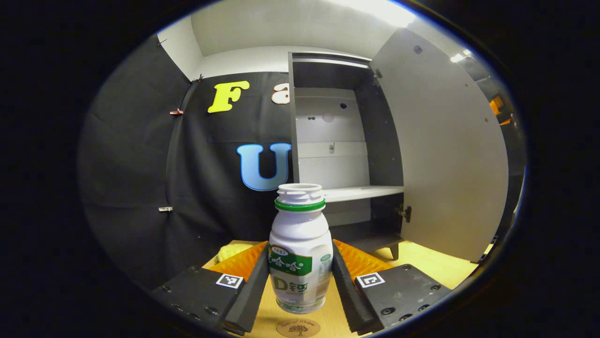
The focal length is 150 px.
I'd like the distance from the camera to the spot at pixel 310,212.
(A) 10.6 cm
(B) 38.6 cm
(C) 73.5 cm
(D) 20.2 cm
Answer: (A)
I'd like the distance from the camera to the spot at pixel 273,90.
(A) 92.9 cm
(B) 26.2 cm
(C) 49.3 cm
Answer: (A)
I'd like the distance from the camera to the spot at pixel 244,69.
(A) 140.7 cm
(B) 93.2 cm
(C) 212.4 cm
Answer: (B)
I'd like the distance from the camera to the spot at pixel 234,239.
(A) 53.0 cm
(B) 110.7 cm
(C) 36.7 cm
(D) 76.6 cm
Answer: (D)
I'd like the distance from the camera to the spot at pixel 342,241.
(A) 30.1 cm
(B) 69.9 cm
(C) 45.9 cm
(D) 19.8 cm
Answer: (C)
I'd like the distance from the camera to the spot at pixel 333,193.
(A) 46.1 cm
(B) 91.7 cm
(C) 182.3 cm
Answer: (A)
